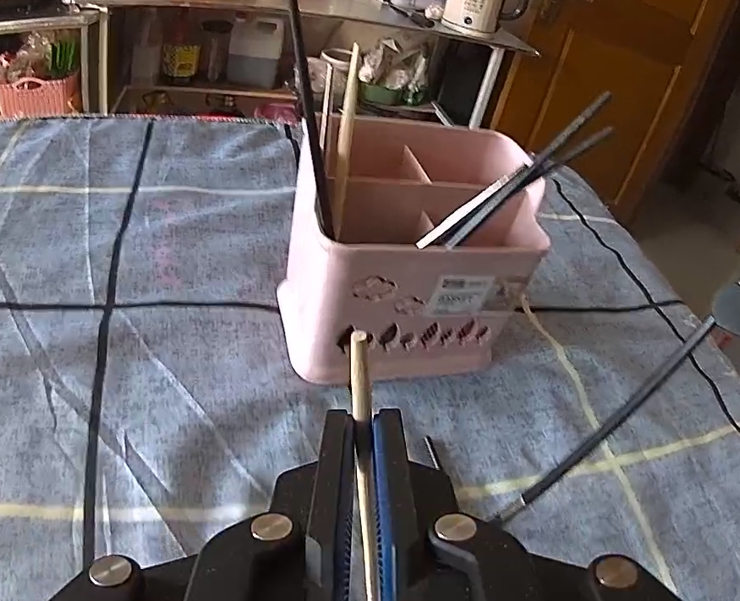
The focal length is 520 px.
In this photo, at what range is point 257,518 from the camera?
0.081 meters

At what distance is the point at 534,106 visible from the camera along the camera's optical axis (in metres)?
1.496

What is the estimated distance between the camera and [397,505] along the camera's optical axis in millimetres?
86

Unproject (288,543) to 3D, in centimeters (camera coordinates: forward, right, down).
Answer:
(7.7, -1.3, 3.9)

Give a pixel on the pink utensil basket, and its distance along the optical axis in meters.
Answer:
(416, 308), 0.313 meters

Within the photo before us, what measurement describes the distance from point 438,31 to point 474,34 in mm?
102

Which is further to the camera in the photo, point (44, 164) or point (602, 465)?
point (44, 164)

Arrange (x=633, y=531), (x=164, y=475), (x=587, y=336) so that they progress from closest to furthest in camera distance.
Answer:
(x=164, y=475) → (x=633, y=531) → (x=587, y=336)

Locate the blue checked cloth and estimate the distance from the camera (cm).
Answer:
[35, 291], 32.3 cm

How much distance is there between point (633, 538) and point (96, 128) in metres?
0.623

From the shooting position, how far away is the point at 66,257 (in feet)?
1.149

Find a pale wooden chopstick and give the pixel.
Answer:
(361,375)

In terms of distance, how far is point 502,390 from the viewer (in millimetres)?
357

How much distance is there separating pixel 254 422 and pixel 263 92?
1378 mm

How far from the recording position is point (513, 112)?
58.84 inches

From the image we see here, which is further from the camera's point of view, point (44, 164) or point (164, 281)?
point (44, 164)

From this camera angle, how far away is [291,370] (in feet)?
1.105

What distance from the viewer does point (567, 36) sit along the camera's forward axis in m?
1.335

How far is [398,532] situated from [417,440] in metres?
0.239

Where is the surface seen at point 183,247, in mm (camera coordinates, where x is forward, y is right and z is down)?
(390, -147, -41)
